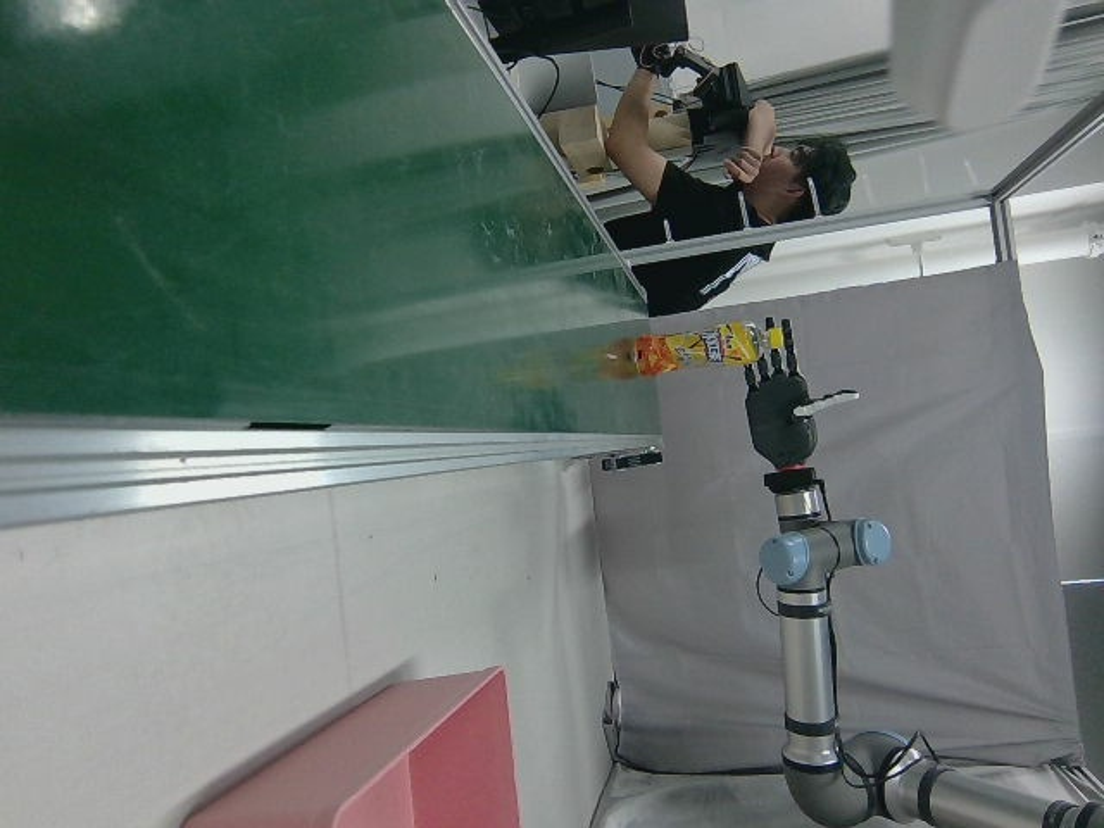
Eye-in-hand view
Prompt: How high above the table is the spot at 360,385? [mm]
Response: 0 millimetres

